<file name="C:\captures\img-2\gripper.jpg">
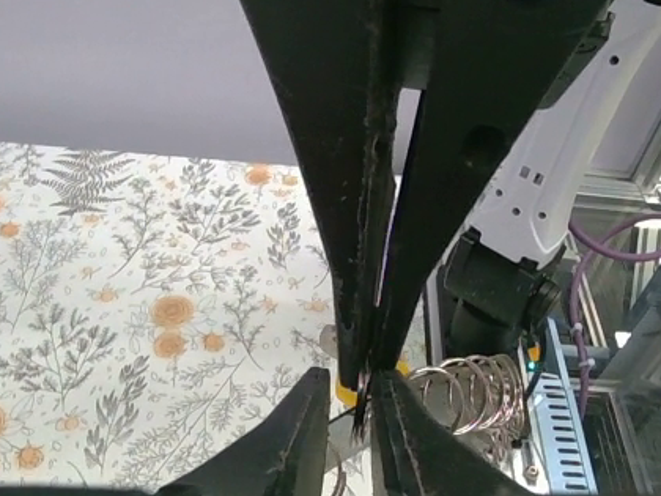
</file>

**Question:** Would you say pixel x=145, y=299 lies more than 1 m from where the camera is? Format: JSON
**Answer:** {"result": false}

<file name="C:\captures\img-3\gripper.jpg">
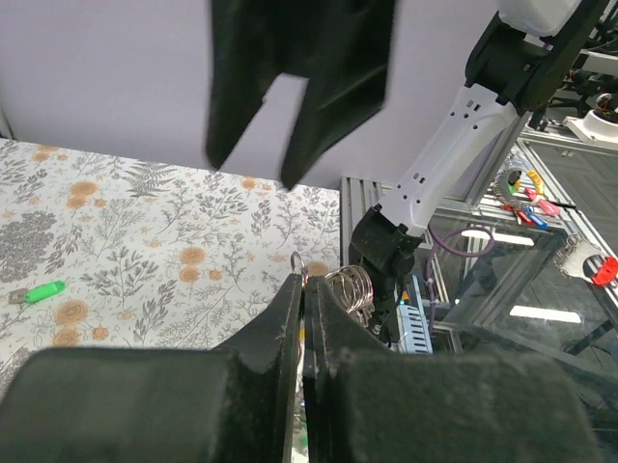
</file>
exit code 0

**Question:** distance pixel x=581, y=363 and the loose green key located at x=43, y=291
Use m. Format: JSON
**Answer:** {"result_m": 0.800}

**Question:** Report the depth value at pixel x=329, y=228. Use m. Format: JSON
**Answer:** {"result_m": 0.710}

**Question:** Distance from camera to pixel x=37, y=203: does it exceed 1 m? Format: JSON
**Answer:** {"result": false}

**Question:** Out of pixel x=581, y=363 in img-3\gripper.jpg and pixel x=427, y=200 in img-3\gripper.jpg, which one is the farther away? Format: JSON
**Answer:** {"result": "pixel x=581, y=363 in img-3\\gripper.jpg"}

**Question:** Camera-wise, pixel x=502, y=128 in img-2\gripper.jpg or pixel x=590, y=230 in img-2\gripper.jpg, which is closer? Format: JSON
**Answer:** {"result": "pixel x=502, y=128 in img-2\\gripper.jpg"}

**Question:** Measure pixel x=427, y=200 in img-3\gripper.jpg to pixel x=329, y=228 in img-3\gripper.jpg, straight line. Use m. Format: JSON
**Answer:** {"result_m": 0.261}

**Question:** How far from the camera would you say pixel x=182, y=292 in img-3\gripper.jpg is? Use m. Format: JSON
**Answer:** {"result_m": 0.550}

